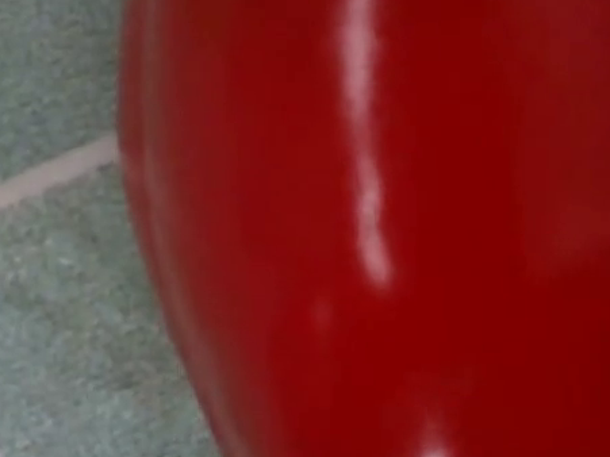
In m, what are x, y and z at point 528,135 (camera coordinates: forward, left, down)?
(0.090, -0.015, -0.006)

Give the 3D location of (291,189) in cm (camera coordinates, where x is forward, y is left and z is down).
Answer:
(9.3, 0.1, -0.3)

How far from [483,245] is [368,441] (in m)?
0.017

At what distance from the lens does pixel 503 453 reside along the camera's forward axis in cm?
9.4

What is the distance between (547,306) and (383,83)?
20 millimetres

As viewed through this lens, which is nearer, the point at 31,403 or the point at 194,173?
the point at 194,173

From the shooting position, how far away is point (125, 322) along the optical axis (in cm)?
14.4

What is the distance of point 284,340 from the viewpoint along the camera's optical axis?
0.313 feet

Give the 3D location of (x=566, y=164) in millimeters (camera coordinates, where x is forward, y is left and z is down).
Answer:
(91, -18, -4)

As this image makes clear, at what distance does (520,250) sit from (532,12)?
17 millimetres

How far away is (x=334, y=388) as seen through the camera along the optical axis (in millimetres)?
94

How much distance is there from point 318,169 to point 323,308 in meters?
0.011

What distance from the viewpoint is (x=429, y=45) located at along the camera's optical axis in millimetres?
90

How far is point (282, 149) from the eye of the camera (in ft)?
0.306

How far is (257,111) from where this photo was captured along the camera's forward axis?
0.094 metres

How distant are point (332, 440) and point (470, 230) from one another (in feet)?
0.063

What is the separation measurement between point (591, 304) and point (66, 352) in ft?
0.227

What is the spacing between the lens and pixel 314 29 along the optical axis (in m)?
0.092

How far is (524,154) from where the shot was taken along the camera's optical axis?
9.1 centimetres
